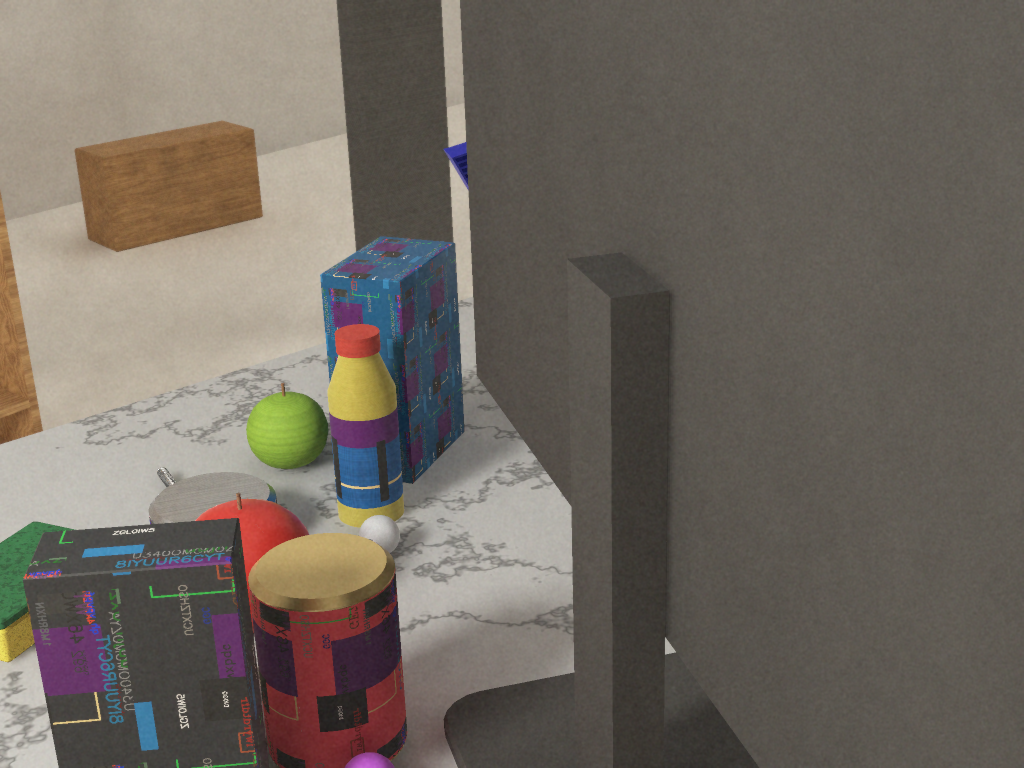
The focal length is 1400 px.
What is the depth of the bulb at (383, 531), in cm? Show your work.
Actual size ≈ 2.6 cm
Edge pixels: (365, 521), (398, 540)
Size in the image = √((398 − 365)² + (540 − 521)²) = 38 px
Distance = focal length × actual size ÷ size in the image = 1400 × 2.6 ÷ 38 = 95.8 cm
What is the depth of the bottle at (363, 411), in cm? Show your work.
Actual size ≈ 13.3 cm
Edge pixels: (356, 324), (372, 515)
Size in the image = √((372 − 356)² + (515 − 324)²) = 192 px
Distance = focal length × actual size ÷ size in the image = 1400 × 13.3 ÷ 192 = 97.0 cm
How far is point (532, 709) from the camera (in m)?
0.758
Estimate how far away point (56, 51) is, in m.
3.976
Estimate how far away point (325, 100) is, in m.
4.779
